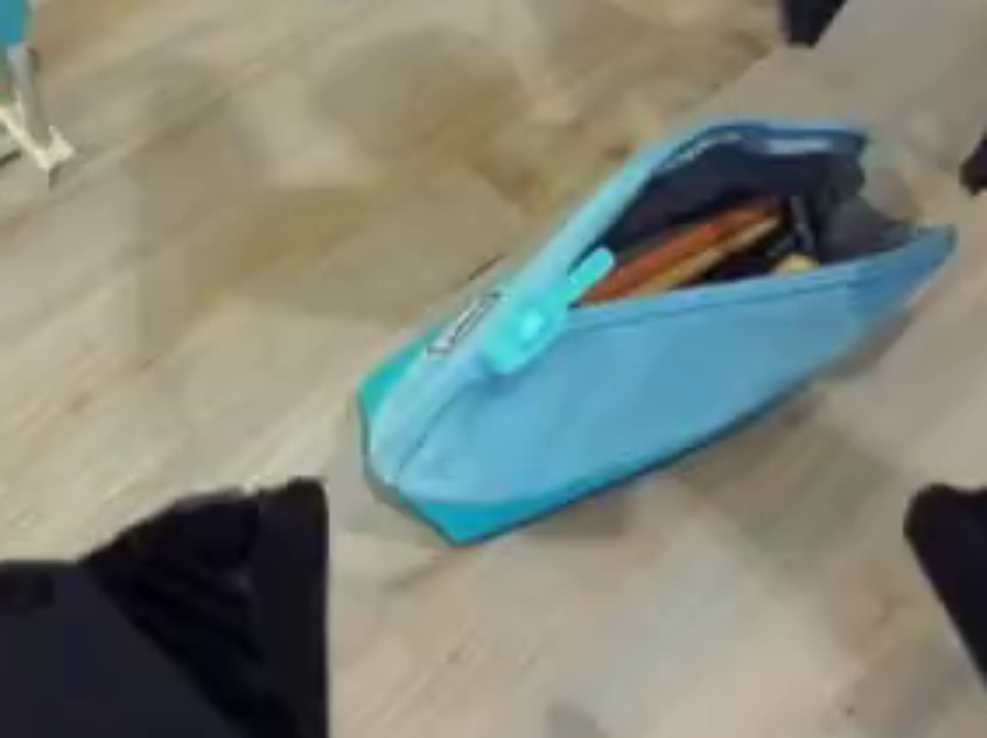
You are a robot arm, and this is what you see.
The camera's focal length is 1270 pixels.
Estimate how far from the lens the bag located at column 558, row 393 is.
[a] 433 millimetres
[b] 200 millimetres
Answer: [a]
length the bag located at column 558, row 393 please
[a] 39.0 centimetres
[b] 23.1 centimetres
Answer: [b]
